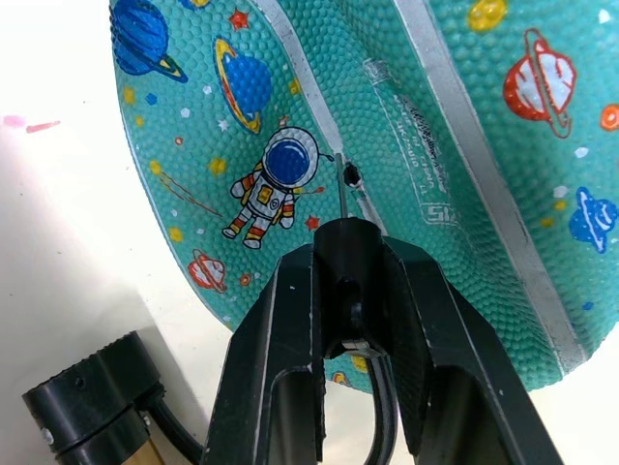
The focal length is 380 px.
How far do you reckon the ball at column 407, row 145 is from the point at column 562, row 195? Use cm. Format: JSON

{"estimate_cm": 4}

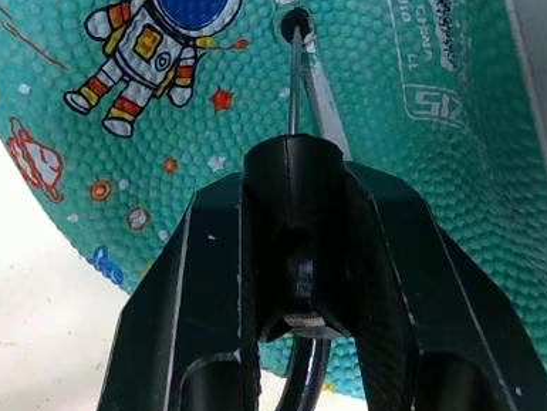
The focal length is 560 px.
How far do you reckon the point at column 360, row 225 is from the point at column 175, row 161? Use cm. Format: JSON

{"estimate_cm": 5}

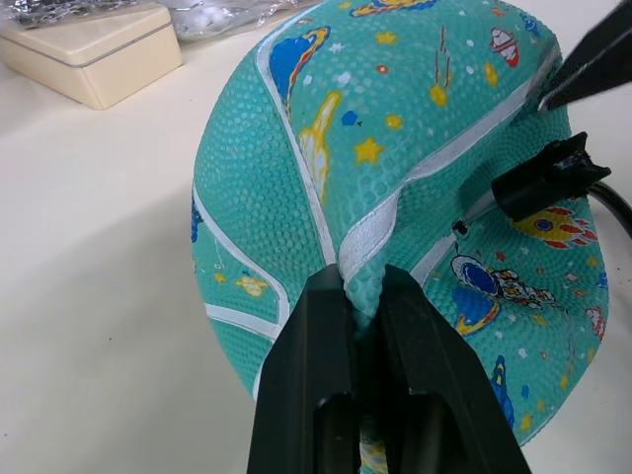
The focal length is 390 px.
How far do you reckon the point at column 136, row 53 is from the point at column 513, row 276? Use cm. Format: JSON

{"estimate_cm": 35}

